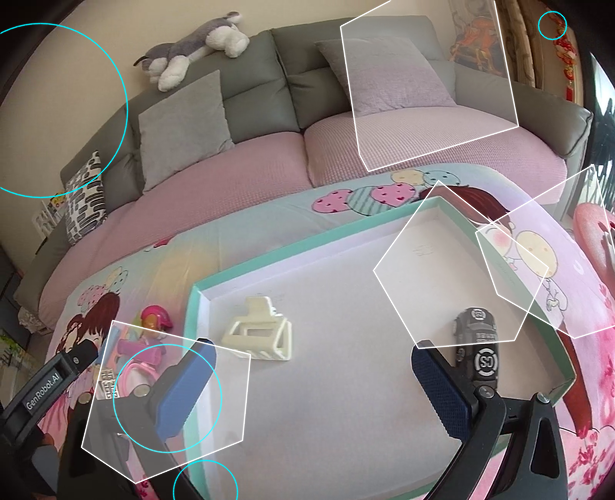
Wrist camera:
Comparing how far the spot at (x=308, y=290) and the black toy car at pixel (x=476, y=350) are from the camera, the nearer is the black toy car at pixel (x=476, y=350).
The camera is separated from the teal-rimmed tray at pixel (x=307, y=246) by twenty-four centimetres.
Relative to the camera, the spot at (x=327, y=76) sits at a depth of sixty-six centimetres.
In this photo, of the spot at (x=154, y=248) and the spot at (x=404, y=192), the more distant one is the spot at (x=154, y=248).
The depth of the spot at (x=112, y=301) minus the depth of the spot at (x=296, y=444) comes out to seventeen centimetres.
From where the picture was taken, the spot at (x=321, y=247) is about twenty-four centimetres away.
